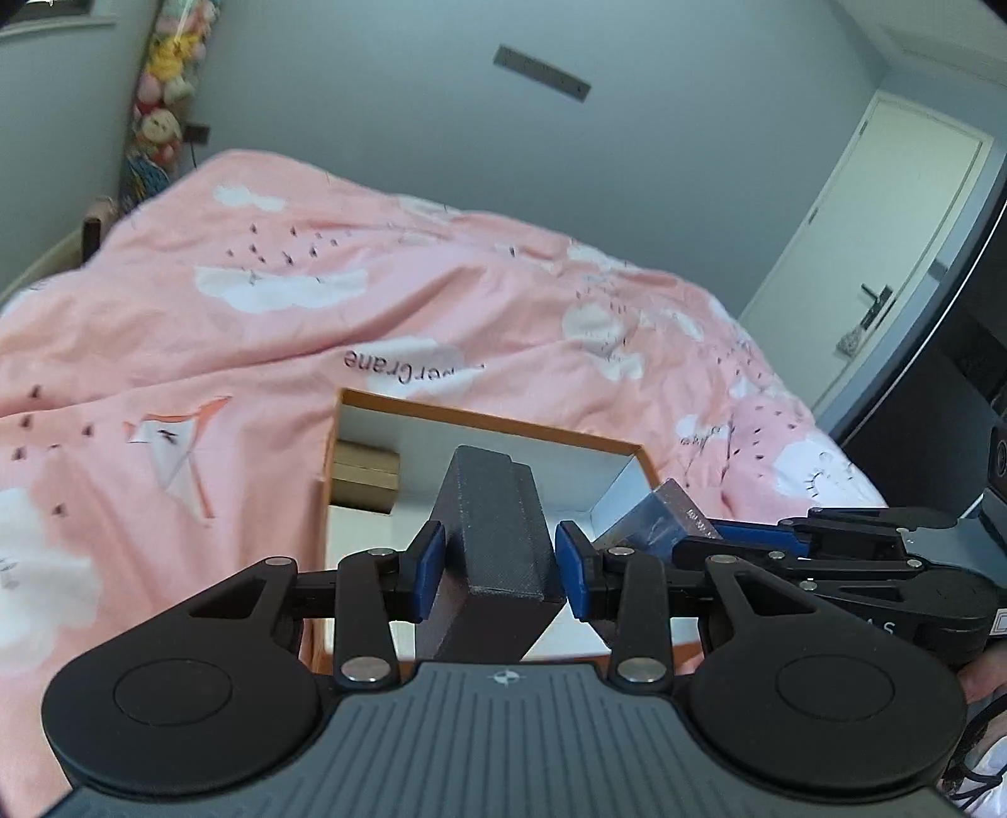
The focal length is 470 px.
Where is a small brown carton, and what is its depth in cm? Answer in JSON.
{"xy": [365, 472], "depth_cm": 38.1}
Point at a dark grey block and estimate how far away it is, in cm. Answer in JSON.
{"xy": [495, 522], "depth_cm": 14.7}
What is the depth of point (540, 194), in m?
1.944
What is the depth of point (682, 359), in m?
1.026
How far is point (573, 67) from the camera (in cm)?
155.2
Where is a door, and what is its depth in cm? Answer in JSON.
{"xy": [882, 251], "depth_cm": 165.3}
